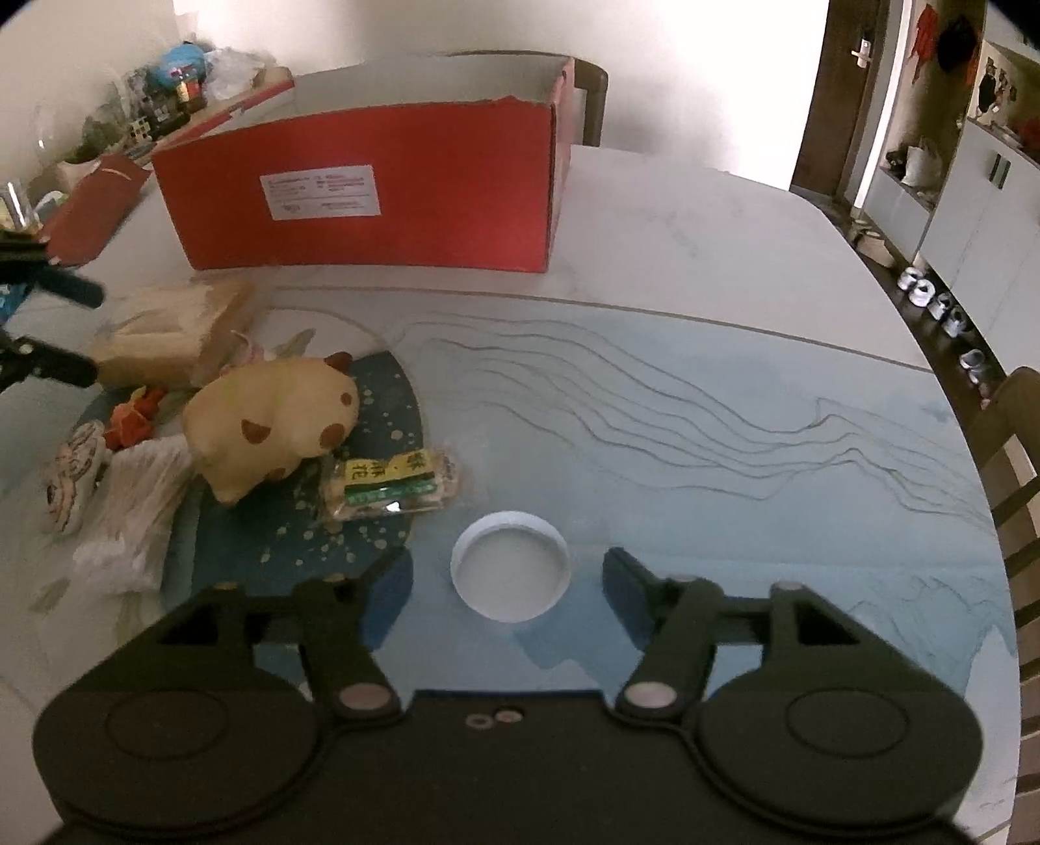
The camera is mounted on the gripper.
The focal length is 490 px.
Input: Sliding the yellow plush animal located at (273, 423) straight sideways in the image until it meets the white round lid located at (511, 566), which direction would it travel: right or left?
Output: Right
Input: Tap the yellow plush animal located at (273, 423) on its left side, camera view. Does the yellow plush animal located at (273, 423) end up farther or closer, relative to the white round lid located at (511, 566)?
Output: Closer
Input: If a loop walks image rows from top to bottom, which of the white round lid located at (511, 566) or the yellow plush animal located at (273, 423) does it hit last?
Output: The white round lid
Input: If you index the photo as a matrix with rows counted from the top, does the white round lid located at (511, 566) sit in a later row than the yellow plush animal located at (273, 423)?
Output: Yes
